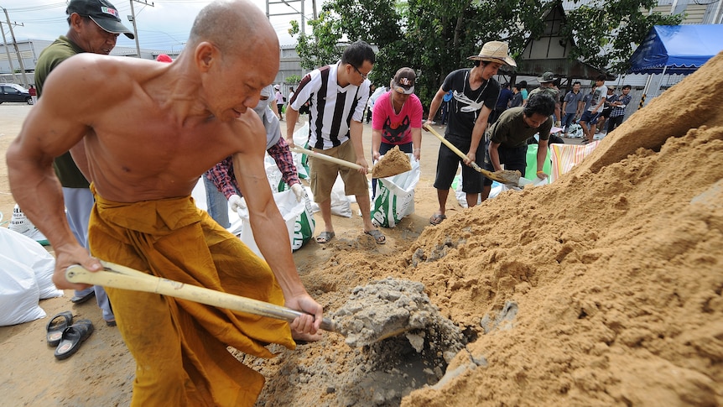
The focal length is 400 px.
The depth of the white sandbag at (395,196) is 3.21 metres.
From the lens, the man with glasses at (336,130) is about 2.87 metres away.
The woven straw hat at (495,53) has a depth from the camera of 2.90 metres.
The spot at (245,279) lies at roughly 1.81 metres from the camera.
